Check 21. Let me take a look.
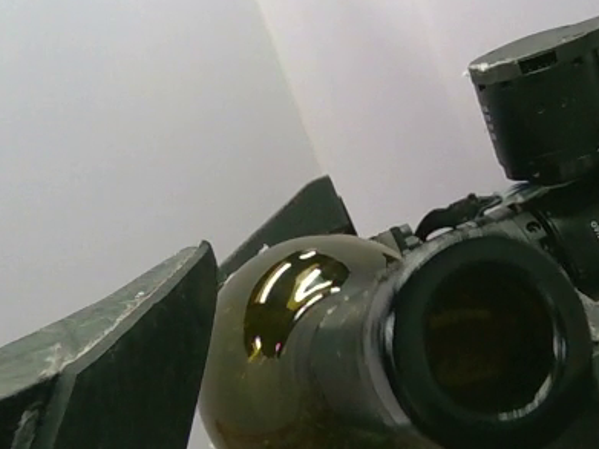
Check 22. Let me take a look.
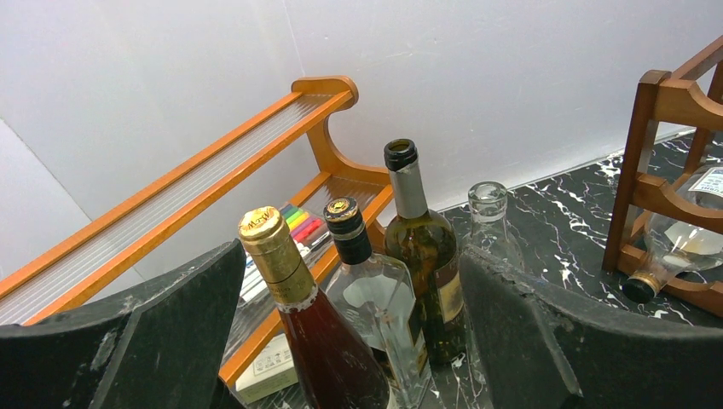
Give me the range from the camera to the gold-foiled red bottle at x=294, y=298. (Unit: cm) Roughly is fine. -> 24
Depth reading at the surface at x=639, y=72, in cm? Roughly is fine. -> 63
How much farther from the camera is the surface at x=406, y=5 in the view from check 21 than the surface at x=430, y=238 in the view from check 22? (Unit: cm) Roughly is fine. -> 40
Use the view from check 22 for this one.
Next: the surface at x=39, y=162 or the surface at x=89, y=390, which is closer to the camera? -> surface at x=89, y=390
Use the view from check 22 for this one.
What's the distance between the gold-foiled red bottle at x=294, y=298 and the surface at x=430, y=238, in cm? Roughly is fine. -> 16
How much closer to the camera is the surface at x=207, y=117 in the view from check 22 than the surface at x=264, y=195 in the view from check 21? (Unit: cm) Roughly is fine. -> 30
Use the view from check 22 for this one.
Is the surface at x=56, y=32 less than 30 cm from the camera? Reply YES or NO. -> NO
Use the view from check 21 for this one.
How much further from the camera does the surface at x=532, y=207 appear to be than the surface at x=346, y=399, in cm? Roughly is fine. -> 16
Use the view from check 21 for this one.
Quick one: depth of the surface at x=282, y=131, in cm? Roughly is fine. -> 89
